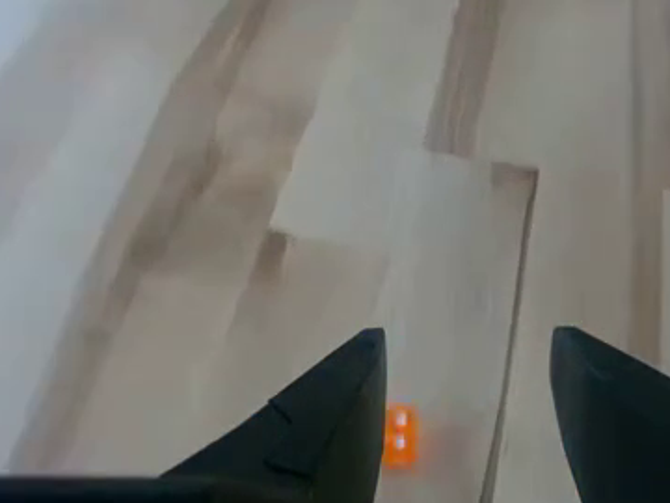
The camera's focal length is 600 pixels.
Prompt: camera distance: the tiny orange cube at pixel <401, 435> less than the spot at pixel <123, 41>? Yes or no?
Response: Yes

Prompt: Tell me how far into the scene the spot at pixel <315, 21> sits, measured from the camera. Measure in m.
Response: Estimated at 0.259 m.

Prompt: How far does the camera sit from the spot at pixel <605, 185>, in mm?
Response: 202 mm from the camera.

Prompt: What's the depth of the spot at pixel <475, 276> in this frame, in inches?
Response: It's about 7.5 in away.

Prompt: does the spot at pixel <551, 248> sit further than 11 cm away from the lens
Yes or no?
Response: Yes

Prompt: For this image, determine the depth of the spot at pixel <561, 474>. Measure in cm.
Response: It's about 15.9 cm away.

